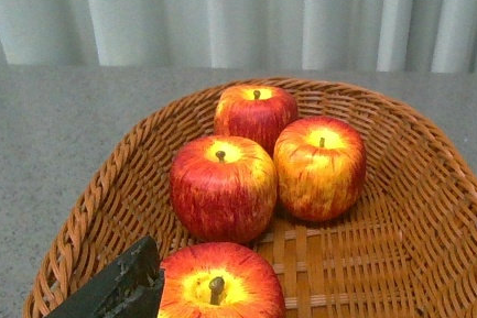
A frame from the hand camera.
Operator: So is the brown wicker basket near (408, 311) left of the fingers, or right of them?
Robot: right
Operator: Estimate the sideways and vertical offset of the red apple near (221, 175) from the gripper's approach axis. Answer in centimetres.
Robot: 5.3 centimetres to the left, 7.7 centimetres down
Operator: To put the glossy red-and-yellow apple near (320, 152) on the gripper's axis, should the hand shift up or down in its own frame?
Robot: down
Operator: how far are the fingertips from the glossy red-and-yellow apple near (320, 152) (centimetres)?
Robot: about 19.2 centimetres
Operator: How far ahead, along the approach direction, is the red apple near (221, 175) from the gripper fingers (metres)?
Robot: about 0.144 metres
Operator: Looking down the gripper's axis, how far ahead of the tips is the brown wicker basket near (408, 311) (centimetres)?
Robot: about 9.4 centimetres
